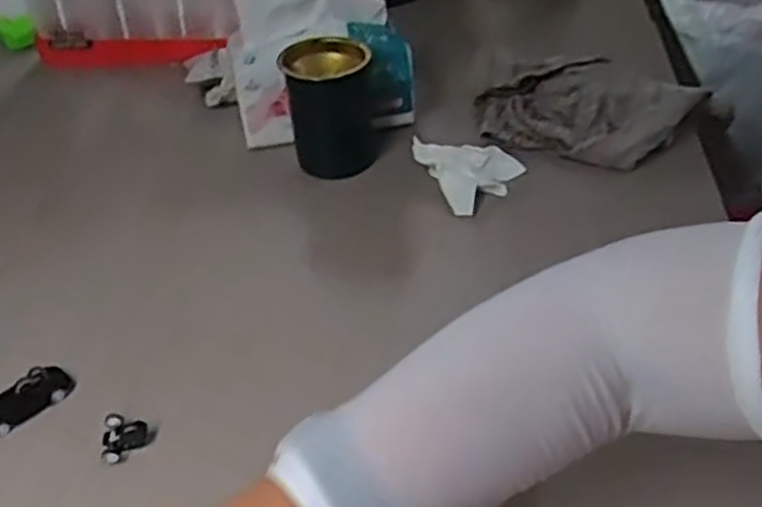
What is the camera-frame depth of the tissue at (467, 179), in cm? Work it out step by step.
Edges: (413, 158), (525, 171)
True size across the view ~ 9.8 cm
Apparent size = sqrt((525 - 413)**2 + (171 - 158)**2) = 113 px
Focal length ~ 800 px
Depth = focal length * true size / apparent size = 800 * 9.8 / 113 = 69.4 cm
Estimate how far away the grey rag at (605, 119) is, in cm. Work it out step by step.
Edges: (477, 95), (674, 131)
True size across the view ~ 18.2 cm
Apparent size = sqrt((674 - 477)**2 + (131 - 95)**2) = 200 px
Depth = focal length * true size / apparent size = 800 * 18.2 / 200 = 72.8 cm
